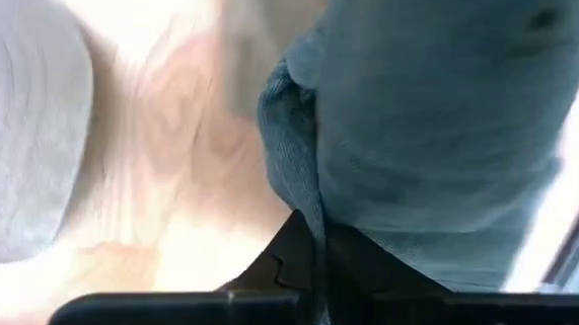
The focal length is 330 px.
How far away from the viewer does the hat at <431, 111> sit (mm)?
~110mm
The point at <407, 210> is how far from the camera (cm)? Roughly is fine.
~11cm
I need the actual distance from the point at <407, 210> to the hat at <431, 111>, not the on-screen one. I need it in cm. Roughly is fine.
~3cm
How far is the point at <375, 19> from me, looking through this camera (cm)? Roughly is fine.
~10cm
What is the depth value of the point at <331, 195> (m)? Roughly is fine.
~0.11m
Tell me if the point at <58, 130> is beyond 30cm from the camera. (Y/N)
N
